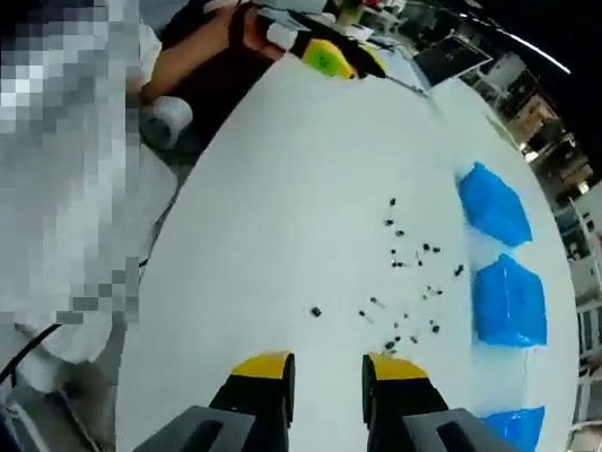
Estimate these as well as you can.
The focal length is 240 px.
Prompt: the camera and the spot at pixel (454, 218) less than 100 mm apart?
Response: no

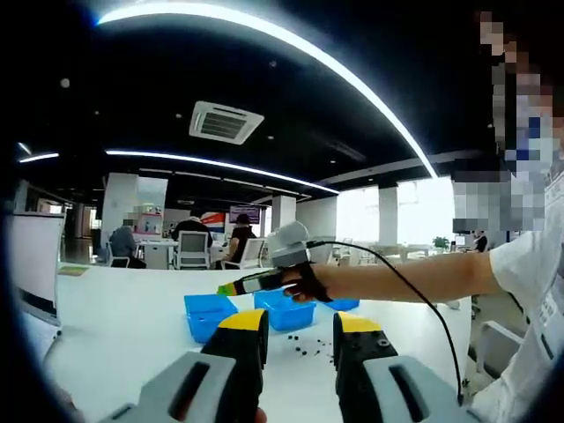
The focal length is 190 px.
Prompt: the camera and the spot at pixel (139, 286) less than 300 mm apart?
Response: no

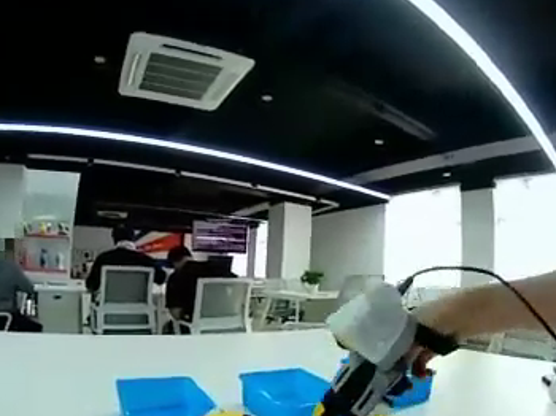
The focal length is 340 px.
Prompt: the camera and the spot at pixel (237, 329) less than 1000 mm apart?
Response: no

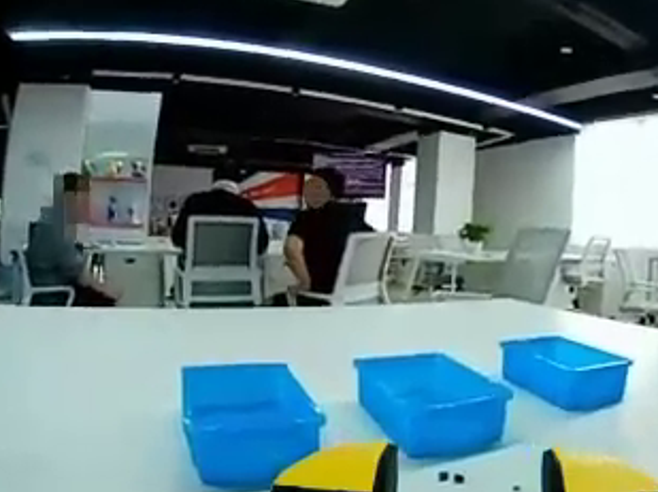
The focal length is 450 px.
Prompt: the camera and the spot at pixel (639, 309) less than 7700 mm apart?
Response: yes

